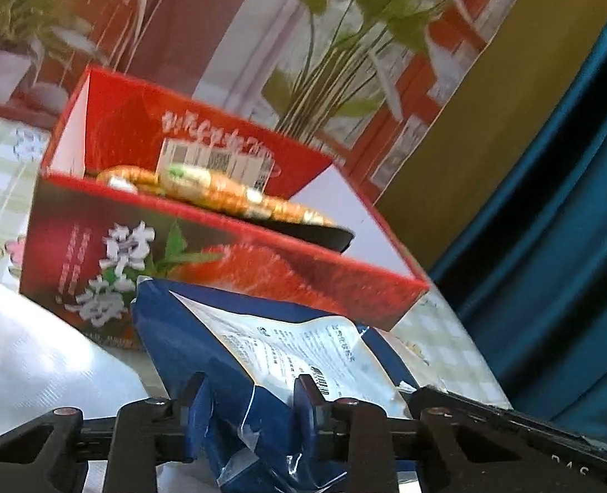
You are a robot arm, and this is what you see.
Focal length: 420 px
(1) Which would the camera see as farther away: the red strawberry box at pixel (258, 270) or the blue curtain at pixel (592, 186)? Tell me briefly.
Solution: Probably the blue curtain.
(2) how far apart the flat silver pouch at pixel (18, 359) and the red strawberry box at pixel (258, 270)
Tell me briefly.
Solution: Best guess: 15.6 centimeters.
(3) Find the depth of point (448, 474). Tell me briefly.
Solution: Estimated at 6.5 centimeters.
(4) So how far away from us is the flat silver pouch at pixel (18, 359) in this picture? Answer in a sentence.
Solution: That's 13.1 centimeters.
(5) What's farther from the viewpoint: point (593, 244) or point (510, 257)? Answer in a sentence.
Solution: Point (510, 257) lies farther out.
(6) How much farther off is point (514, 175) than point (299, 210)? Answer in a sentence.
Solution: It's 46.5 centimeters farther away.
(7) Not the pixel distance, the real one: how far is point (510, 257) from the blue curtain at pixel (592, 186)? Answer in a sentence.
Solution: The distance is about 25.2 centimeters.
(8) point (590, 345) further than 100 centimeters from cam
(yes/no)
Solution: no
